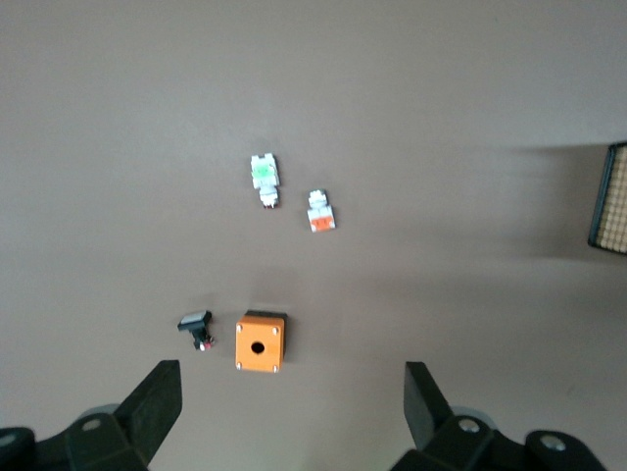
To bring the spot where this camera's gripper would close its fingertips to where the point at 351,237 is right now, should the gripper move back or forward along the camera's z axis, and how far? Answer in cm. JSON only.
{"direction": "forward", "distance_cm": 46.1}

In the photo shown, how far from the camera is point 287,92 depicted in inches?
23.44

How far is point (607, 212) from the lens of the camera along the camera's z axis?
1.882 ft

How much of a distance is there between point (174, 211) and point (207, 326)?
208mm

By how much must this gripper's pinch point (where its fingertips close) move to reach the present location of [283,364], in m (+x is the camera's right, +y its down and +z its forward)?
(-0.048, 0.158, 0.507)

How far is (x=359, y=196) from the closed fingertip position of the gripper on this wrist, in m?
0.47

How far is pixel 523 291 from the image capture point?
2.020ft

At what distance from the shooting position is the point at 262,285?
0.65 metres

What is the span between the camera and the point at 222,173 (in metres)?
0.62

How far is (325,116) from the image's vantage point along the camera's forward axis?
0.60 meters

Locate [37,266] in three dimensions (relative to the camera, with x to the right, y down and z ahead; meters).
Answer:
(-0.504, 0.048, 0.679)

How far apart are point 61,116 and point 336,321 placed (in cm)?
57.8

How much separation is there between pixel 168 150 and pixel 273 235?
0.737 feet

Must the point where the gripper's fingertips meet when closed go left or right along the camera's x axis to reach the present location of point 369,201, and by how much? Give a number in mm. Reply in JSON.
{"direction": "right", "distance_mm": 96}

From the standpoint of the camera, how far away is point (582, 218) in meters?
0.59

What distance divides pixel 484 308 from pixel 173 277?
0.53 m

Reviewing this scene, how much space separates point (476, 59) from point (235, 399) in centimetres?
69.5

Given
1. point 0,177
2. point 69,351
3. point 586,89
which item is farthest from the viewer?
point 69,351

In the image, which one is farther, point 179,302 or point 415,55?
point 179,302

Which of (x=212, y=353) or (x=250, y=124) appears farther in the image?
(x=212, y=353)

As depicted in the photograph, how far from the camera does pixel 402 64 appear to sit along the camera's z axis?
575 millimetres

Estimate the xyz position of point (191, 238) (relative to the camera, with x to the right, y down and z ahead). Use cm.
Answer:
(-21.3, -0.1, 64.8)

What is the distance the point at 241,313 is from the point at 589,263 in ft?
1.89

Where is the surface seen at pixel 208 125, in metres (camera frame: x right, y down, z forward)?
(-0.176, -0.186, 0.614)

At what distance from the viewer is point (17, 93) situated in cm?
63.1

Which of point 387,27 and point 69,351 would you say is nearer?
point 387,27

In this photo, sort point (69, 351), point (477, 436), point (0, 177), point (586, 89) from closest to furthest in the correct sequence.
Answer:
point (477, 436), point (586, 89), point (0, 177), point (69, 351)
